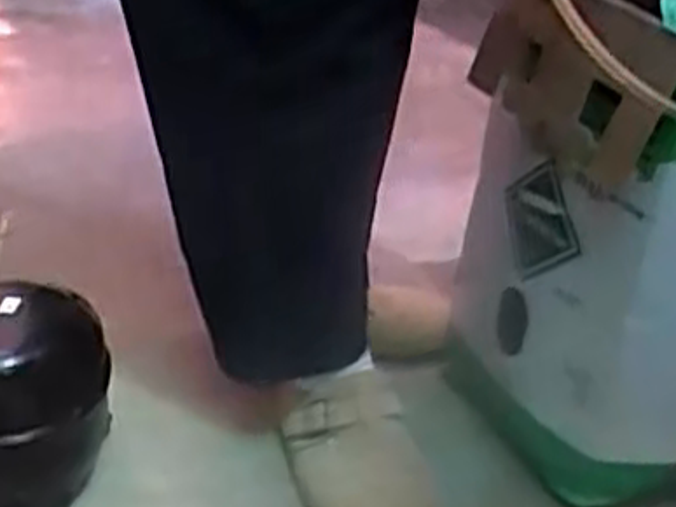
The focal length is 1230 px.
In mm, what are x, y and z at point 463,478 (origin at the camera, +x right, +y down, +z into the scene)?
(109, 195, 1077)

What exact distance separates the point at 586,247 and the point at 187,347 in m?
0.450

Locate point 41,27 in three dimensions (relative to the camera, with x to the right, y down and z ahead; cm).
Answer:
(-43.7, -33.3, 179.9)

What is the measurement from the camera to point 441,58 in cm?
187.3

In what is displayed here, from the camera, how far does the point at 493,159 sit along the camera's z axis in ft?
3.613

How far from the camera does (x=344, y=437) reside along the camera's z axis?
1.023m

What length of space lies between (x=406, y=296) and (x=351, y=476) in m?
0.301

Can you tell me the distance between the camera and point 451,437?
115.3 cm

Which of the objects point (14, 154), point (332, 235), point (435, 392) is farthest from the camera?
point (14, 154)

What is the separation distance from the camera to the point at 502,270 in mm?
1083

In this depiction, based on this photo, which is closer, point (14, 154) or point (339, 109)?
point (339, 109)

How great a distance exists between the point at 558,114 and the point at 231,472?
40.5 centimetres

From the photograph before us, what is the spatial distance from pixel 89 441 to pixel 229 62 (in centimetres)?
31.5

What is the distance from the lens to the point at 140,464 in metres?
1.059

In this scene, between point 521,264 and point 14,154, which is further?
point 14,154

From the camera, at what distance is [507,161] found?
106.6 centimetres

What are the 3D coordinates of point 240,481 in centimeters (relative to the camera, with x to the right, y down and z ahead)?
(-8.3, 19.3, 104.4)

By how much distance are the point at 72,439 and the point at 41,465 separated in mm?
34

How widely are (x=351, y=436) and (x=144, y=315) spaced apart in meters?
0.314

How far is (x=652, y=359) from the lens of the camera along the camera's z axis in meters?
0.981

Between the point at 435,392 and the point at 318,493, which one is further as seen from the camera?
the point at 435,392

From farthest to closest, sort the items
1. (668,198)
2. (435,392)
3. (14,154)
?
1. (14,154)
2. (435,392)
3. (668,198)

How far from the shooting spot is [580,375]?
0.986 m
